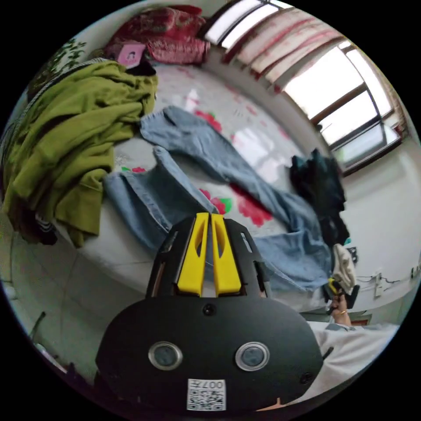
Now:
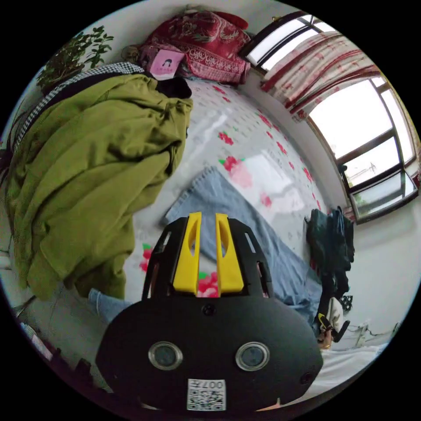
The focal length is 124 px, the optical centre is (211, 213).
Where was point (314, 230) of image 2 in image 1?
[296, 171]
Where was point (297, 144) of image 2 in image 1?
[268, 109]
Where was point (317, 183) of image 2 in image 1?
[295, 142]
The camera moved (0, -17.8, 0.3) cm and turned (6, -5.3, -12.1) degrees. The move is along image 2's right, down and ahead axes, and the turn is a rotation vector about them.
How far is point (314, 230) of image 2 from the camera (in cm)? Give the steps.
Match in image 1: (296, 171)
Lens distortion: too large to triangulate
Depth by eye ≈ 63.1 cm
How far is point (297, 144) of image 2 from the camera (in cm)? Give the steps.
Match in image 1: (268, 109)
Lens distortion: too large to triangulate
Depth by eye ≈ 133.8 cm
